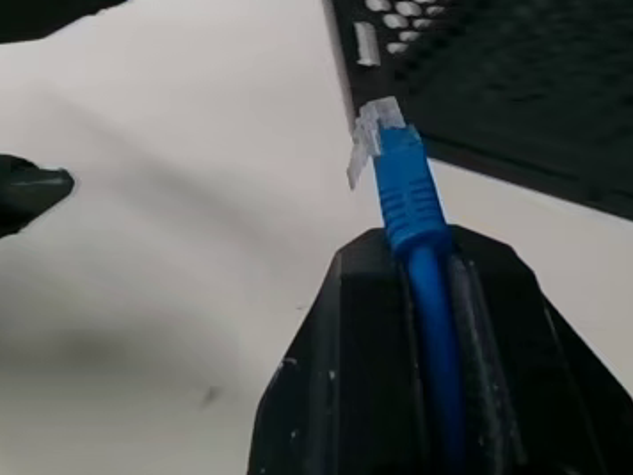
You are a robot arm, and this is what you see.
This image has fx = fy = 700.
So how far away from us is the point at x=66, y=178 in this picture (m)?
0.171 meters.
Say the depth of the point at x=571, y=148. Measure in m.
It's 0.211 meters away.
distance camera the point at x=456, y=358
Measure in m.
About 0.071 meters from the camera.
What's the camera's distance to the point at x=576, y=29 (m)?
About 0.180 meters from the camera.
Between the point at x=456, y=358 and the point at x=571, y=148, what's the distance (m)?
Looks like 0.160 meters.
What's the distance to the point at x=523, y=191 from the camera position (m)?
Approximately 0.235 meters.
